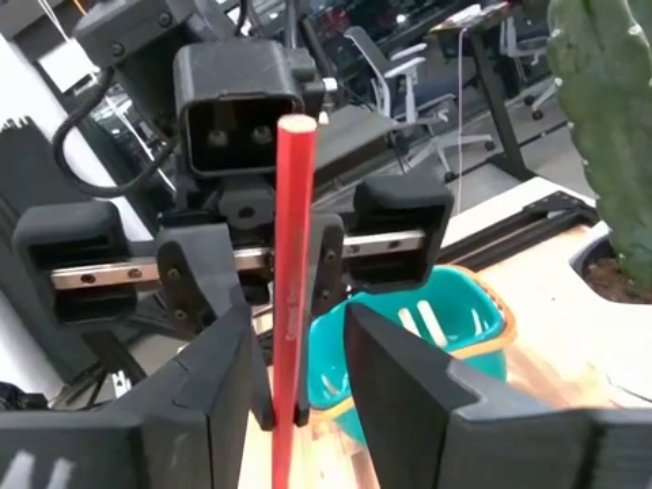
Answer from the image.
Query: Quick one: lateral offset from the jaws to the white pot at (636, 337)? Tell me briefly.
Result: Best guess: 27.2 cm right.
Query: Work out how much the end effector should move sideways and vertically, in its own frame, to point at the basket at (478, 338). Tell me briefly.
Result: Shift 19.5 cm right and 17.5 cm down.
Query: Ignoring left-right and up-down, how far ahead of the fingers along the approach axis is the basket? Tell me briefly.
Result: Estimated 26.4 cm.
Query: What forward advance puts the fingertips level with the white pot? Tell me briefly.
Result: Approximately 19.0 cm.
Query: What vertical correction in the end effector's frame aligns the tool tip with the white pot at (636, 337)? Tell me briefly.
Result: It's 12.7 cm down in the gripper's frame.
